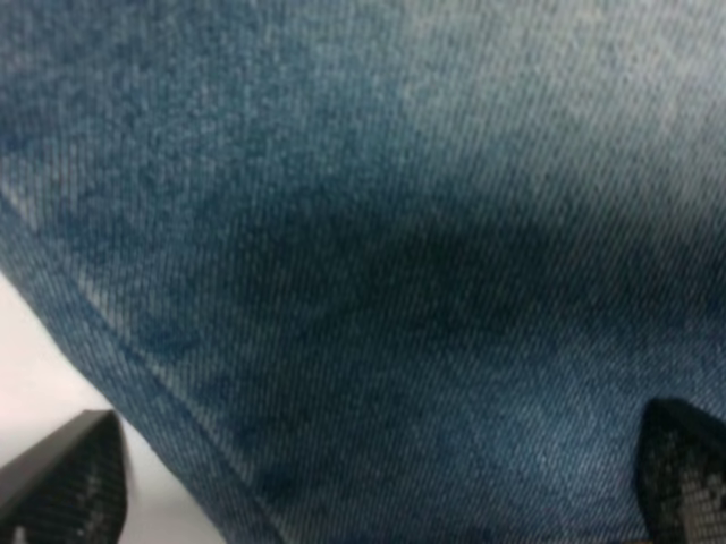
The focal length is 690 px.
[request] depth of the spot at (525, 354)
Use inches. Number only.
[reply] 4
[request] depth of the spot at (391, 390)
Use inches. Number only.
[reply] 4
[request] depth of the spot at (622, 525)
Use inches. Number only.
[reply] 5
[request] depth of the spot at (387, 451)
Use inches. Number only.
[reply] 5
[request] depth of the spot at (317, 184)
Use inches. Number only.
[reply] 4
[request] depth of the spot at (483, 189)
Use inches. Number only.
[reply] 4
